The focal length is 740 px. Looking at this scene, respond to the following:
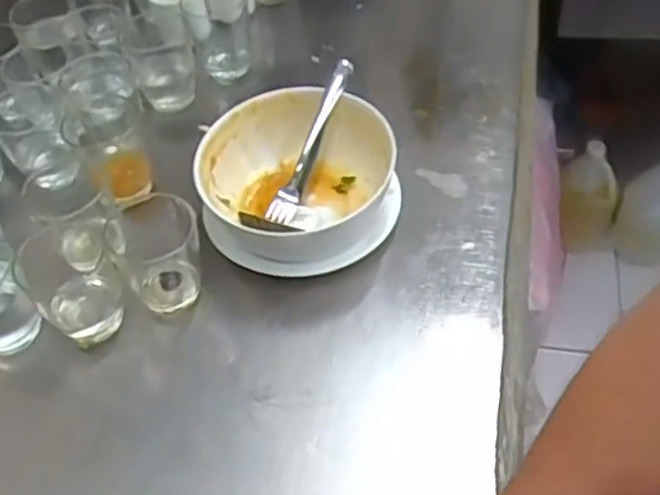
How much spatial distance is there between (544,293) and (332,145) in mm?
437

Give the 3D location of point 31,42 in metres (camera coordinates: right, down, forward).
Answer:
(-0.343, -0.236, 0.846)

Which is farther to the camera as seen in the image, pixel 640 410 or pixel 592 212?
pixel 592 212

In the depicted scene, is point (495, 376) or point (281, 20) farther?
point (281, 20)

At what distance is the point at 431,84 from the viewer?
84.4 centimetres

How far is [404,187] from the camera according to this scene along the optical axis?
0.746 metres

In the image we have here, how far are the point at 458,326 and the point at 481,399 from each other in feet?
0.243

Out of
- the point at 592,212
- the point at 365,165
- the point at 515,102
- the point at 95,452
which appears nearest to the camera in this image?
the point at 95,452

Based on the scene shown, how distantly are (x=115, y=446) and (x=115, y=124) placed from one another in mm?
339

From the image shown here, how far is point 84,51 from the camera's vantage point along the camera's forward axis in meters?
0.836

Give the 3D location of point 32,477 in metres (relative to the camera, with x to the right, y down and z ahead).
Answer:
(-0.241, 0.186, 0.590)

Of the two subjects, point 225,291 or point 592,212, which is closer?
point 225,291

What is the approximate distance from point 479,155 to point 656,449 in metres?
0.456

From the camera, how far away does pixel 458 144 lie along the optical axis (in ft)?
2.609

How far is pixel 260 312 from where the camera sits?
26.84 inches

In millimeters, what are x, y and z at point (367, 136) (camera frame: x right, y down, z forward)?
(36, -108, 719)

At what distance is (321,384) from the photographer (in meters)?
0.618

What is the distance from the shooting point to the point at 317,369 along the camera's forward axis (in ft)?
2.076

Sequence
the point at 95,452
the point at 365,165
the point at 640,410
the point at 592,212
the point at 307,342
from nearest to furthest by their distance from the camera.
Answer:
the point at 640,410 → the point at 95,452 → the point at 307,342 → the point at 365,165 → the point at 592,212

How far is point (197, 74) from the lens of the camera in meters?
0.873

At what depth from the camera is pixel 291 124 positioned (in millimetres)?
792

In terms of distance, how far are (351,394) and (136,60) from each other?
1.483 ft

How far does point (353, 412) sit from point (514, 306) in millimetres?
175
